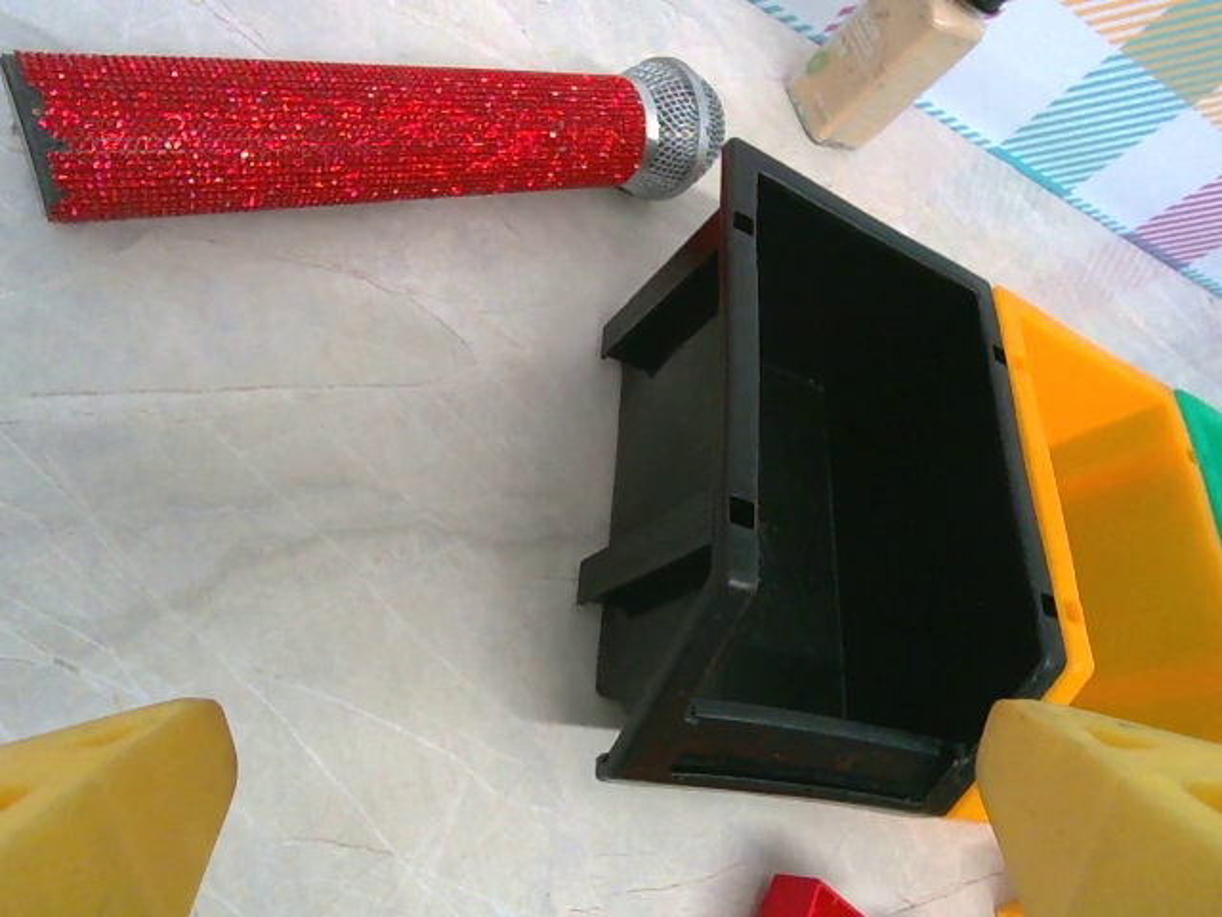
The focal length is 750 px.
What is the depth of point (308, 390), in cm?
21.4
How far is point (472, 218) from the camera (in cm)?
26.7
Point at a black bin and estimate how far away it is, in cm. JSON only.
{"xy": [841, 480], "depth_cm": 30.0}
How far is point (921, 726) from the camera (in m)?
0.234
